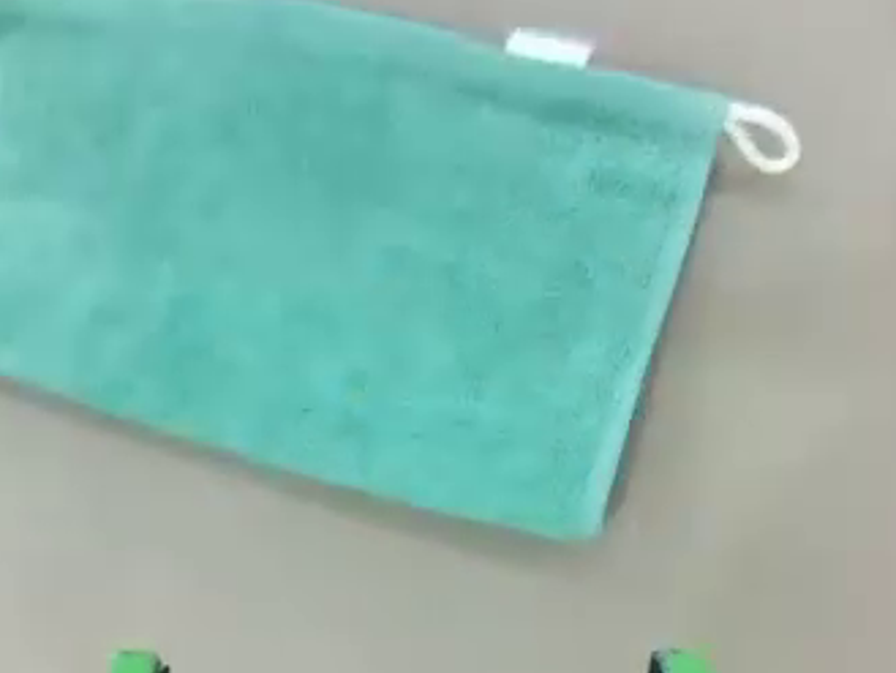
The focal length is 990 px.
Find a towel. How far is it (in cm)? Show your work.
Pixel: (292, 249)
Edge pixels: (264, 467), (372, 13)
Apparent size = sqrt((372 - 264)^2 + (467 - 13)^2) = 467 px
Actual size: about 17.9 cm
Distance from the camera = focal length * actual size / apparent size = 990 * 17.9 / 467 = 37.9 cm
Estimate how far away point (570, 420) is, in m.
0.331
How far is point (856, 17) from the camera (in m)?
0.321
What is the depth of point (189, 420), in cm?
37.6
